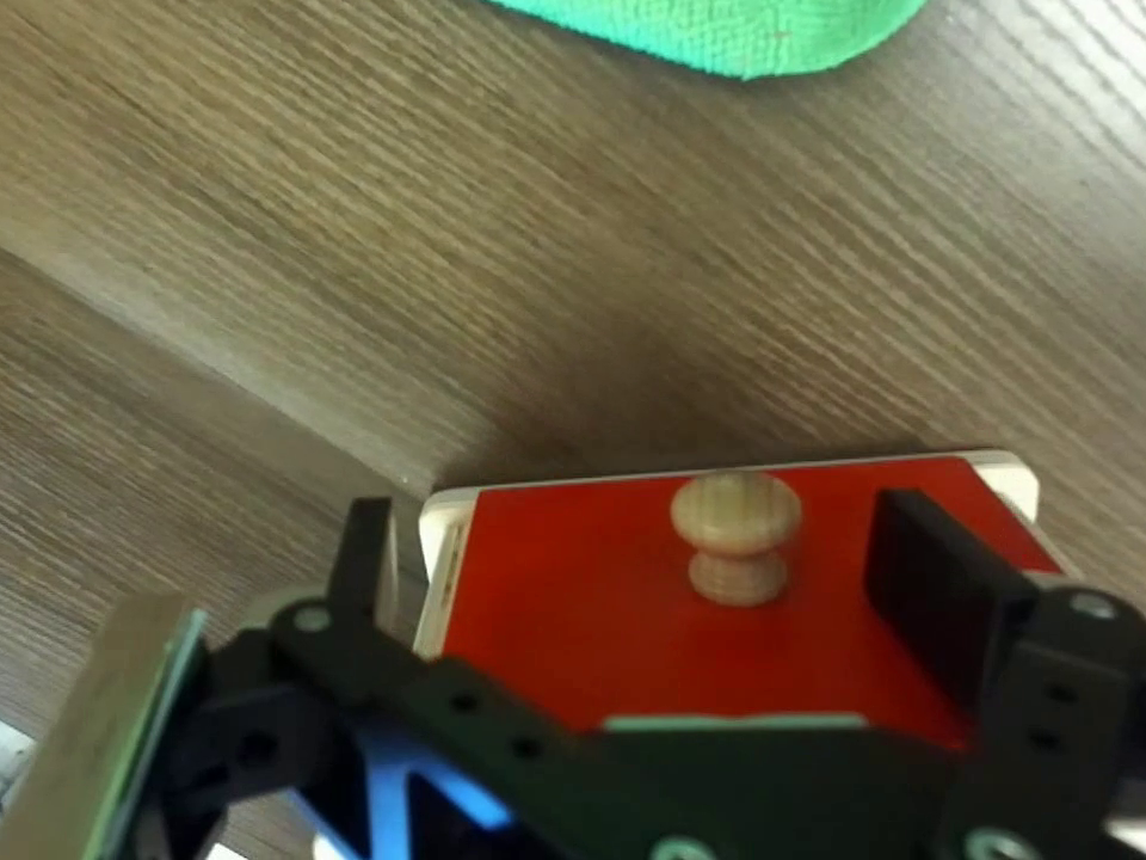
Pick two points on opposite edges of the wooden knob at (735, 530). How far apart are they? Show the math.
Real size ≈ 2.6 cm
Edges: (735, 472), (735, 604)
Size in the image = 604 − 472 = 132 px
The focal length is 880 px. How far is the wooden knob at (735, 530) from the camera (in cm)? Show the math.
Depth = focal length × real size ÷ size in the image = 880 × 2.6 ÷ 132 = 17.3 cm
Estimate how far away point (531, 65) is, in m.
0.189
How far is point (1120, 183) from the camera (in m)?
0.184
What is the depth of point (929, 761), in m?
0.091
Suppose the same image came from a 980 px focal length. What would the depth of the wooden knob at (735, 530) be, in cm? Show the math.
Depth = focal length × real size ÷ size in the image = 980 × 2.6 ÷ 132 = 19.3 cm
